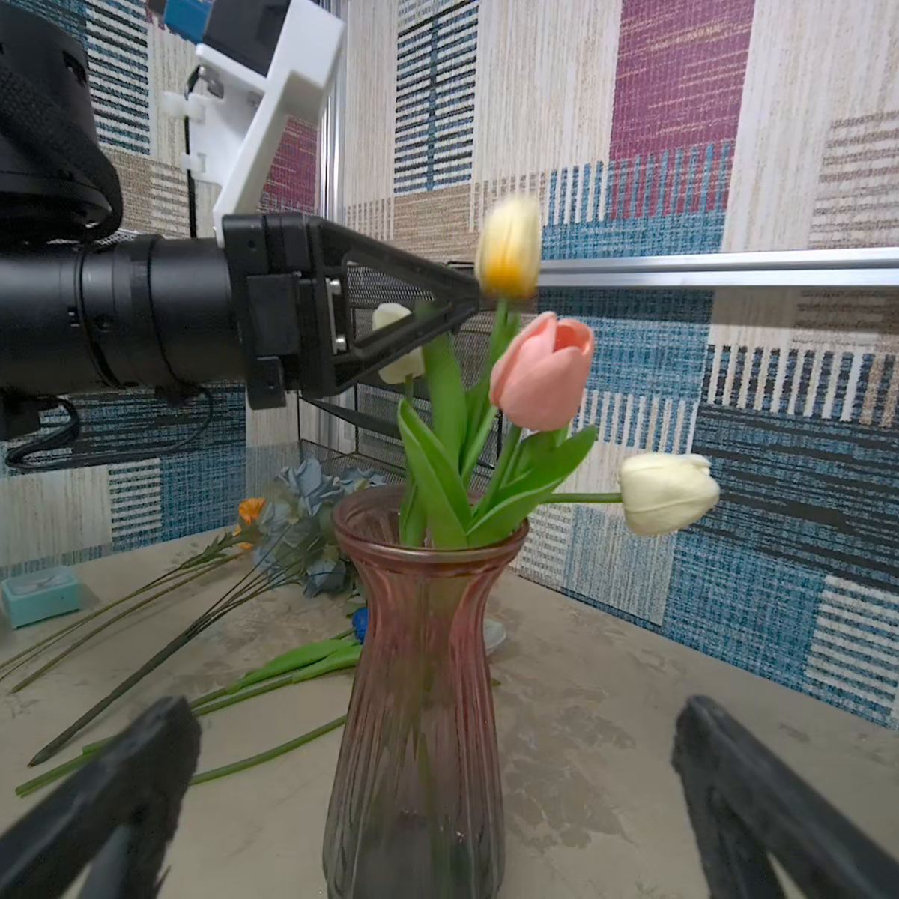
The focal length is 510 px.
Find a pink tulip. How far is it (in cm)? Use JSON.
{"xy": [540, 372], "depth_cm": 17.3}
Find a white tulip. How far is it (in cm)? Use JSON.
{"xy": [670, 488], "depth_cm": 21.6}
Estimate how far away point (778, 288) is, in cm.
50.7
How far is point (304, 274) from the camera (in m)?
0.188
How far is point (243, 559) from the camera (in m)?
0.692
